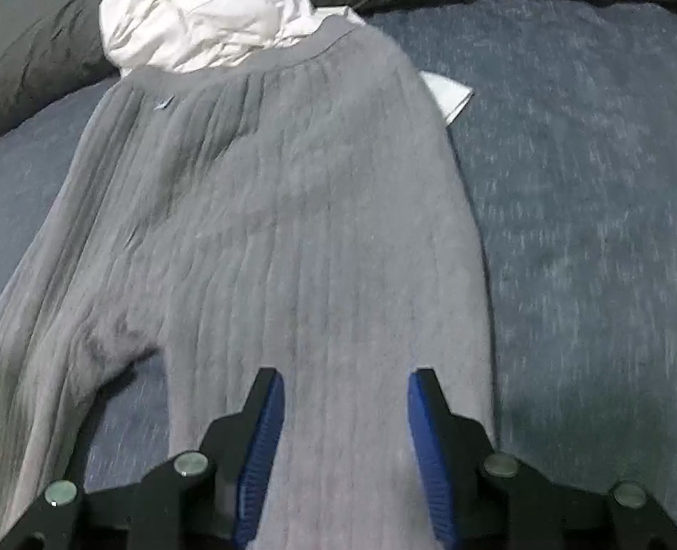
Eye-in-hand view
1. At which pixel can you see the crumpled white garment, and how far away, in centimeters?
[198, 1], 39.6cm
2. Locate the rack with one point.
I can't spot any rack.
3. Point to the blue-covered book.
I don't see a blue-covered book.
